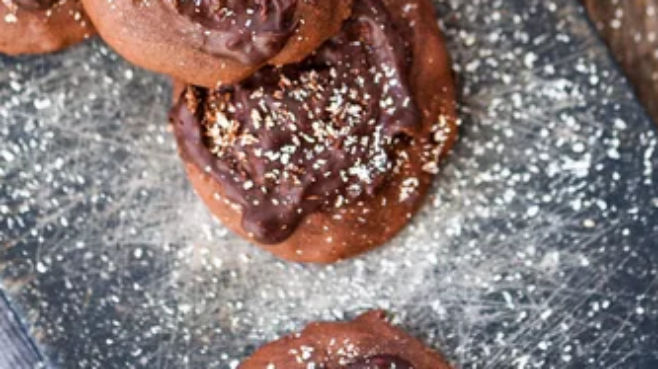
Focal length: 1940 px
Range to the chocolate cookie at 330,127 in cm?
39.9 centimetres.
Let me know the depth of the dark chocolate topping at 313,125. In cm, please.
39.8 centimetres.
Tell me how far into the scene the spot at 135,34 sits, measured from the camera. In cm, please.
37.7 centimetres.
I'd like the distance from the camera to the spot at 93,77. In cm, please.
41.7 centimetres.
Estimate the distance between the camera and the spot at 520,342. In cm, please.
41.9 centimetres.
